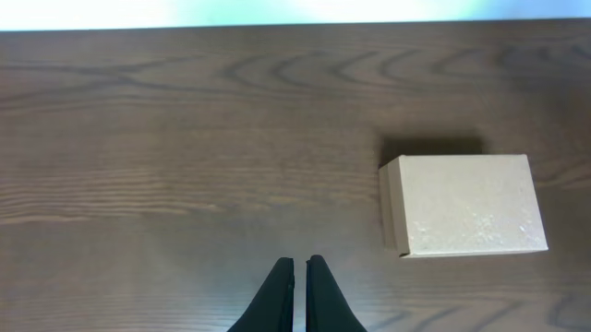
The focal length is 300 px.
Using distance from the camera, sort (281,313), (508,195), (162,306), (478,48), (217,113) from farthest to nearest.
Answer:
(478,48) → (217,113) → (162,306) → (508,195) → (281,313)

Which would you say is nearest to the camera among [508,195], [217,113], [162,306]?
[508,195]

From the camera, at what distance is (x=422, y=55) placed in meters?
0.581

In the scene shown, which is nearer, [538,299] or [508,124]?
[538,299]

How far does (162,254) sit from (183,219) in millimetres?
61

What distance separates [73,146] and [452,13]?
742 millimetres

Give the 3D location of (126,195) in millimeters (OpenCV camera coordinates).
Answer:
(-285, 47, 493)

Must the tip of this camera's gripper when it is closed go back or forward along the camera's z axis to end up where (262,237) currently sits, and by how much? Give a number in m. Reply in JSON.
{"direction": "forward", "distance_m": 0.394}

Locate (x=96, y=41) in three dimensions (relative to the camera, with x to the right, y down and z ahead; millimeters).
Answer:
(-376, -234, 554)

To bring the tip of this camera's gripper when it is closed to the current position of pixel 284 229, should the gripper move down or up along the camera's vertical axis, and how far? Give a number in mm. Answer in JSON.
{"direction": "down", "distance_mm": 69}

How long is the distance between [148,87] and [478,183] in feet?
1.849

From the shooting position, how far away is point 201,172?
0.507 metres

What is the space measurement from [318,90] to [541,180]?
43.6cm

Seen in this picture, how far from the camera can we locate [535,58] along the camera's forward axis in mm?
593

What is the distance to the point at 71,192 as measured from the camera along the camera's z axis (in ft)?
1.605

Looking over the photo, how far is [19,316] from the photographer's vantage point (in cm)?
44.3

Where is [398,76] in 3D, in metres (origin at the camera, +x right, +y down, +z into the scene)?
(0.190, -0.172, 0.569)

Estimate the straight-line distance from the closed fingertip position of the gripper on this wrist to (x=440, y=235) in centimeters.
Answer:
36.4

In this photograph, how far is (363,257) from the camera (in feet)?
1.608

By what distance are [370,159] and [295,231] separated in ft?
0.599

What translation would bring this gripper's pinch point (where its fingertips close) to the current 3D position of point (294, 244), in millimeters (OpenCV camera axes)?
(-6, 94, 394)

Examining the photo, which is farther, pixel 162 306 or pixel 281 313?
pixel 162 306

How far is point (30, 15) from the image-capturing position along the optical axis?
512mm

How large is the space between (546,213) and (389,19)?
459 mm

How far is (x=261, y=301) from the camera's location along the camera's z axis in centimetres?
6.6

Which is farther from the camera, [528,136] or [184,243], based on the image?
[528,136]

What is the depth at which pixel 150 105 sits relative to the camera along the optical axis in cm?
53.0
